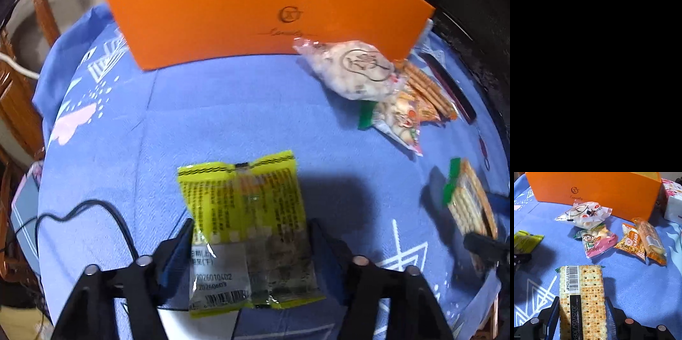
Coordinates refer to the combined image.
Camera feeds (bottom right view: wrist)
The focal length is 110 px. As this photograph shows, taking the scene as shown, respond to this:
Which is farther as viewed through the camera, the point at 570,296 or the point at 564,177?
the point at 564,177

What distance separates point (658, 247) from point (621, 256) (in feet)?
0.224

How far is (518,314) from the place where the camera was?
0.131 m

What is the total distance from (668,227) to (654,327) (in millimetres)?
230

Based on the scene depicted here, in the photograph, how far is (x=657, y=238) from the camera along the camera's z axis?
0.606 feet

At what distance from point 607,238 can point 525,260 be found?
151 millimetres

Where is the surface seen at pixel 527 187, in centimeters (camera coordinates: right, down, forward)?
(-32.6, -35.7, 41.6)

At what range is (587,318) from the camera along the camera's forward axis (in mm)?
94

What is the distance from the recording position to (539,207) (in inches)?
11.31

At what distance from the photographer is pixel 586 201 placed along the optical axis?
9.72 inches

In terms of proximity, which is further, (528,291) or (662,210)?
(662,210)

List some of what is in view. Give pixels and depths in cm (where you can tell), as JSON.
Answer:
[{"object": "pink cartoon bag", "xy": [597, 240], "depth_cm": 18.2}, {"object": "orange box", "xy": [595, 187], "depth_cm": 20.7}, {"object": "tissue pack", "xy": [678, 203]}, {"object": "cracker pack", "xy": [582, 305], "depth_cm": 10.1}, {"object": "clear white candy bag", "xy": [585, 215]}]

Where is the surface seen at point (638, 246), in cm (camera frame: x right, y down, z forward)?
(7.2, -1.8, 19.4)

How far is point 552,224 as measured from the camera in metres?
0.242

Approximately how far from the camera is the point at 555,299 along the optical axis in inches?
3.90

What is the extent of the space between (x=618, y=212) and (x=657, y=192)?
0.335ft

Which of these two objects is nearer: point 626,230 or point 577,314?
point 577,314

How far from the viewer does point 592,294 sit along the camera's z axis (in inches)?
4.30
